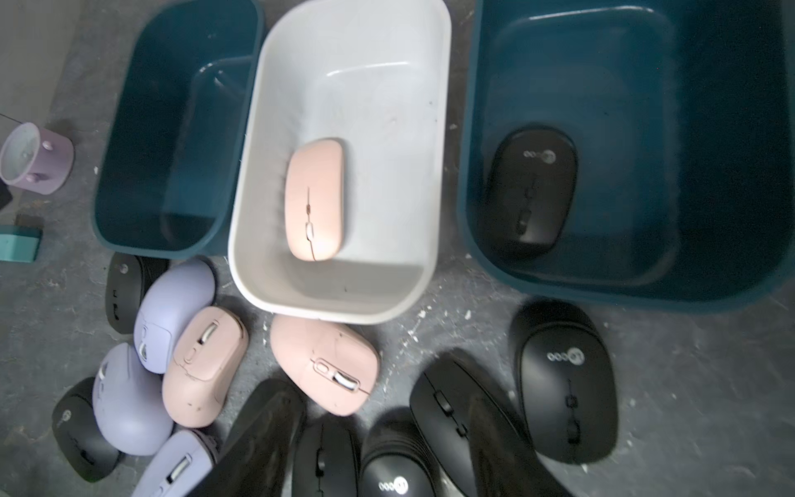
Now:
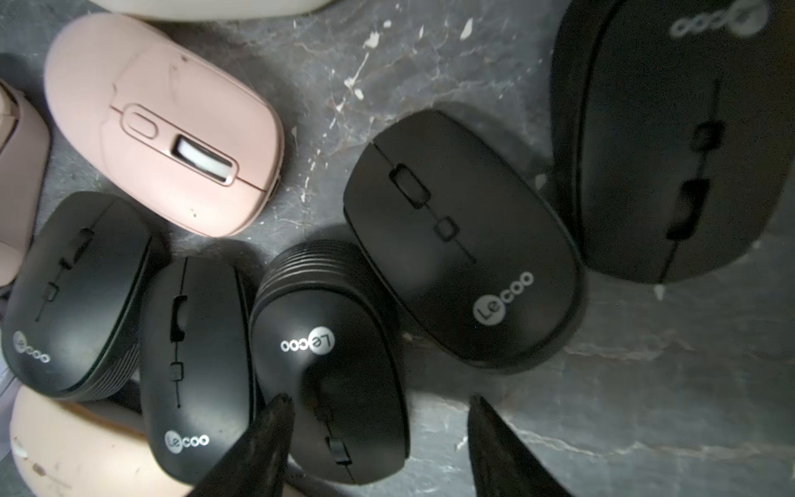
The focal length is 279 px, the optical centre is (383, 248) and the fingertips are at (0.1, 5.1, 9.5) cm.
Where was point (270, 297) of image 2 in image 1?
[373, 456]
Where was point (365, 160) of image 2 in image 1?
[421, 382]
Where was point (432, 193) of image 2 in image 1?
[454, 409]
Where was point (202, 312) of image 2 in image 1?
[332, 458]
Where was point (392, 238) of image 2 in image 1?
[435, 429]
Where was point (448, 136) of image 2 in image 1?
[461, 379]
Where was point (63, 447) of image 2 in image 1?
out of view
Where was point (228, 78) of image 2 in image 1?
[358, 342]
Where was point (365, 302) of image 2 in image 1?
[423, 464]
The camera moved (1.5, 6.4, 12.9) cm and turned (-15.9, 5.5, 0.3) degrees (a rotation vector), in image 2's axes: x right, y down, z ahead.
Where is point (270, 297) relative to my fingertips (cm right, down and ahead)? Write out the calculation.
In image 1: (373, 456)
Lens distortion: small
With the camera's turn undone = (373, 456) rotated by (15.9, -5.5, -0.3) degrees = (350, 355)
Disparity in x = 350 - 270 = 80 px
Pixels from centre = 350 - 383 = -33 px
Depth = (focal length × move right - pixels from centre × move ahead) / disparity = (279 × 1.5 - (-33) × 12.9) / 80 = (418.5 - (-425.7)) / 80 = 844.2 / 80 = 10.6 cm
Right of the camera ≈ -4.3 cm
Down from the camera ≈ 1.7 cm
Offset = (right, down, depth) - fingertips = (-4.3, 1.7, 10.6) - (0.1, 5.1, 9.5) = (-4.4, -3.4, 1.1) cm
Between the fingers? no
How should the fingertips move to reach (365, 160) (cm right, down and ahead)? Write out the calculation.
In image 1: (421, 382)
Lens distortion: small, but non-square pixels can throw off triangulation
Depth by eye ≈ 10.3 cm
Right of the camera ≈ -0.6 cm
Down from the camera ≈ -3.0 cm
Offset = (right, down, depth) - fingertips = (-0.6, -3.0, 10.3) - (0.1, 5.1, 9.5) = (-0.7, -8.1, 0.8) cm
Between the fingers? no
